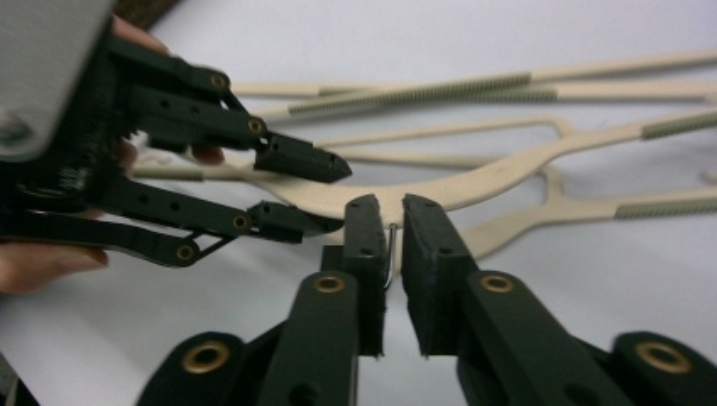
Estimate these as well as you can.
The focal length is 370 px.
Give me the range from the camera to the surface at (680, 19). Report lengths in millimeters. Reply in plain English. Relative to the camera, the surface at (680, 19) sits at a depth of 218 millimeters.
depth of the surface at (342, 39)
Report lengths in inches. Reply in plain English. Measured from the camera, the surface at (342, 39) is 11.2 inches away.
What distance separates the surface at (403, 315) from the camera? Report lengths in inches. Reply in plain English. The distance from the camera to the surface at (403, 315) is 6.8 inches.
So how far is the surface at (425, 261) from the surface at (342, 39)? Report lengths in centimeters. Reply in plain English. The real-world distance between the surface at (425, 261) and the surface at (342, 39) is approximately 25.3 centimeters.
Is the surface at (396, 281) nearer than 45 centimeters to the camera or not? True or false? true
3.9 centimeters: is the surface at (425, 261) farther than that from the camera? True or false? true
